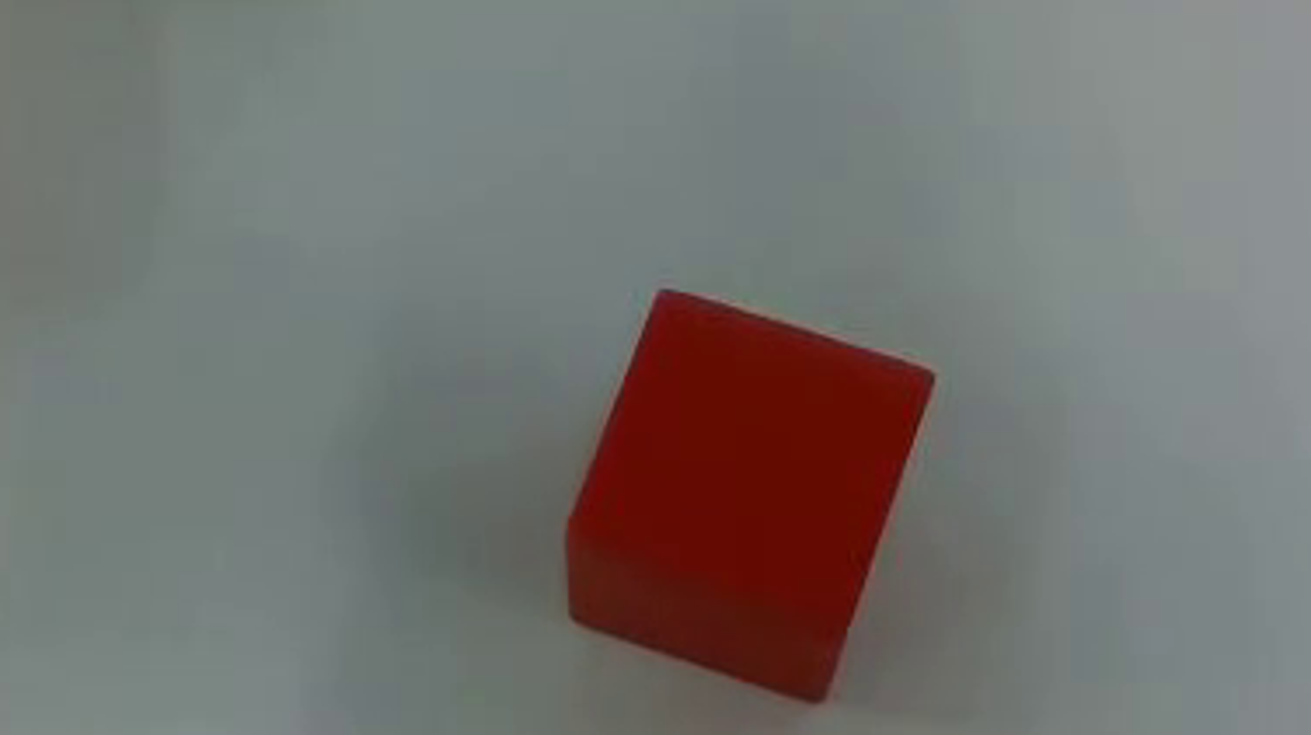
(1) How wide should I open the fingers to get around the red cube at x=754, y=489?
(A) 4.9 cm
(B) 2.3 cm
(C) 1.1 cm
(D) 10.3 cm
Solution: A
